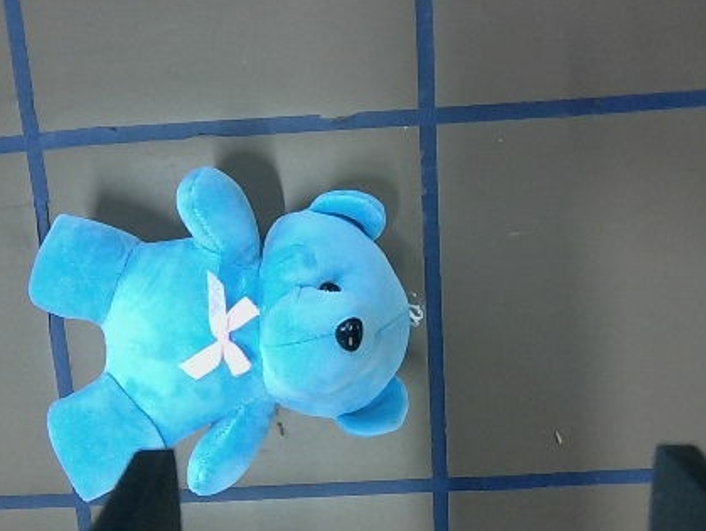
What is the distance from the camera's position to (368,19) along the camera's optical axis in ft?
1.487

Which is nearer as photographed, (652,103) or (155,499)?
(155,499)

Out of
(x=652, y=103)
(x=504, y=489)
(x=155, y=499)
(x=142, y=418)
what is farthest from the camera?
(x=504, y=489)

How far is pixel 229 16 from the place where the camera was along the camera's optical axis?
17.89 inches

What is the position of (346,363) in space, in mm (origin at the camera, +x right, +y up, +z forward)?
(-3, -50, 394)

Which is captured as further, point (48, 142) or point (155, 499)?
point (48, 142)

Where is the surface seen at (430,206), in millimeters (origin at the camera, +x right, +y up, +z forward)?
(46, 35, 467)

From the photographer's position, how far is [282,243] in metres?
0.419

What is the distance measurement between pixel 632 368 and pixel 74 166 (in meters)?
0.360

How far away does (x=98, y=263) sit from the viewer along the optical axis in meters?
0.424

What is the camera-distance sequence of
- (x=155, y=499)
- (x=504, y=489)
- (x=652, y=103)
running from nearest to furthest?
(x=155, y=499) < (x=652, y=103) < (x=504, y=489)

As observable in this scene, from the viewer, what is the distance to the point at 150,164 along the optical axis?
1.531ft

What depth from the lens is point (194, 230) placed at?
1.349 feet

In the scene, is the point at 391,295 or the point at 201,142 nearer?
the point at 391,295

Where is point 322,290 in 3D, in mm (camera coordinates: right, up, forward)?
(-16, -13, 398)

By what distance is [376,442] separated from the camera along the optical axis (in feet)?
1.599

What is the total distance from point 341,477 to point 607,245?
218mm

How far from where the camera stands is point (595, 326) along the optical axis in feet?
1.560

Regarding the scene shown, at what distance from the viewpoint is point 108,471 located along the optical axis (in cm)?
41.4

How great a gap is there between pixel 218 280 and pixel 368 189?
0.109 m

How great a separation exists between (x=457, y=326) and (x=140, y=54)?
0.248 meters

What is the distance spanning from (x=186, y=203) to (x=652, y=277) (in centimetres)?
27.8

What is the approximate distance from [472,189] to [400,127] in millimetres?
57
